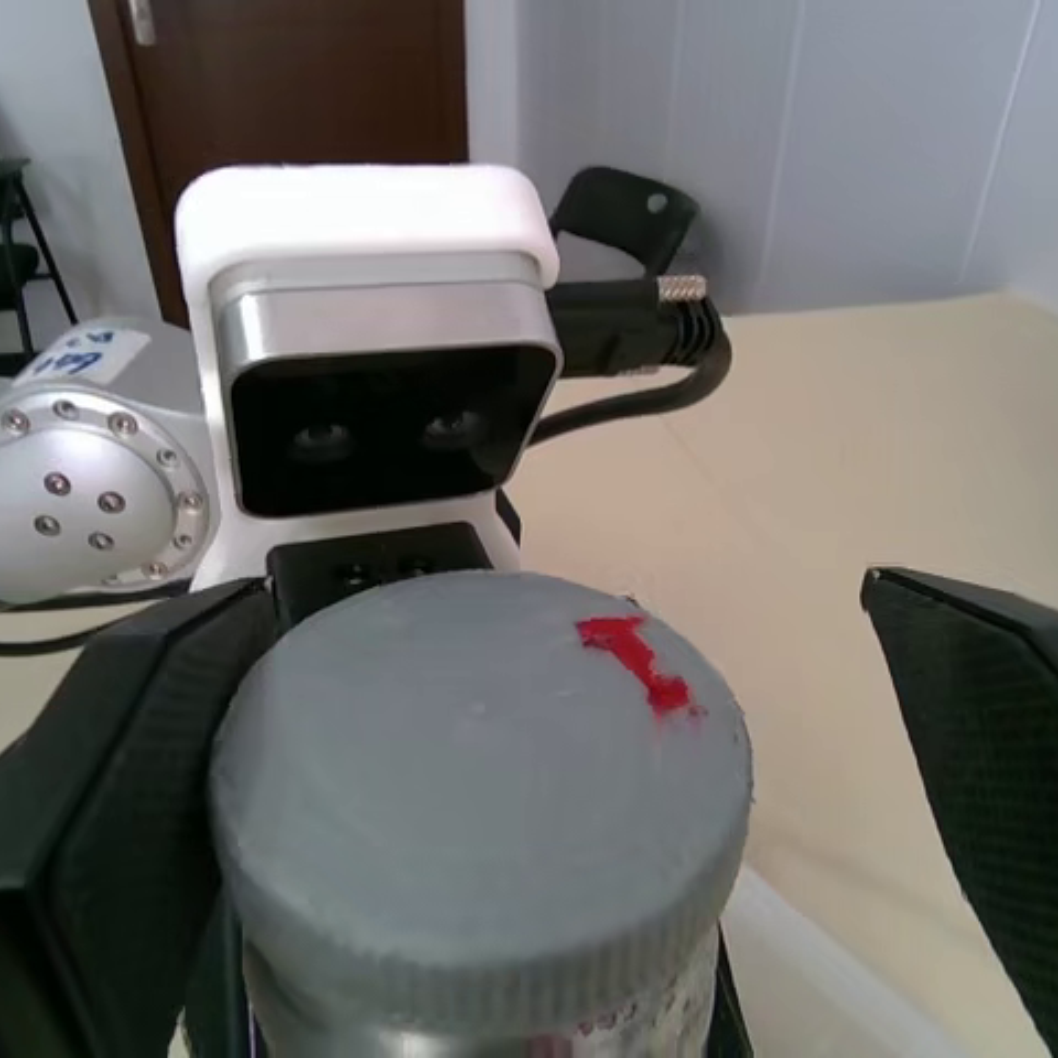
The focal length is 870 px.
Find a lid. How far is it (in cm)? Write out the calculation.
Position in the image: (479, 796)
Edges: (214, 815), (748, 815)
Size in pixels = 748 − 214 = 534 px
Actual size ≈ 4.3 cm
Depth = focal length × actual size ÷ size in pixels = 870 × 4.3 ÷ 534 = 7.0 cm
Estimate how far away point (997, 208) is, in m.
0.742
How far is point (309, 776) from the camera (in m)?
0.072
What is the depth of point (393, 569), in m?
0.136
